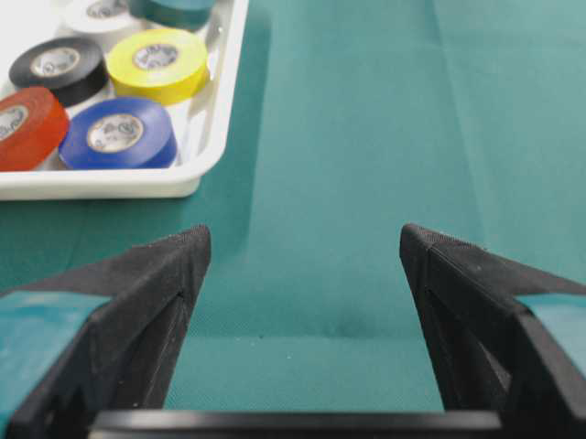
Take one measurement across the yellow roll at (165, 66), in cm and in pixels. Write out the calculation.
Actual span ~ 7.4 cm
Edges: (107, 66), (206, 66)
Apparent span = 206 - 107 = 99 px
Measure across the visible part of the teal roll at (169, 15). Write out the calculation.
Actual span ~ 6.2 cm
Edges: (134, 15), (210, 15)
Apparent span = 210 - 134 = 76 px
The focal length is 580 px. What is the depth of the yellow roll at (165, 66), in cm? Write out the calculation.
Depth = focal length * actual span / apparent span = 580 * 7.4 / 99 = 43.4 cm
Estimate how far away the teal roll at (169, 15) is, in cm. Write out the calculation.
Depth = focal length * actual span / apparent span = 580 * 6.2 / 76 = 47.3 cm
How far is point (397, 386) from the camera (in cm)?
27.9
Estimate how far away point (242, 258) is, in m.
0.34
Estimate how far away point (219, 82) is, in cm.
38.3
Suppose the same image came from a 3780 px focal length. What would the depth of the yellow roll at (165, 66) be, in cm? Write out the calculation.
Depth = focal length * actual span / apparent span = 3780 * 7.4 / 99 = 282.5 cm
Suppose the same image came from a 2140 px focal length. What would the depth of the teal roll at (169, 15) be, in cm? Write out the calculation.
Depth = focal length * actual span / apparent span = 2140 * 6.2 / 76 = 174.6 cm
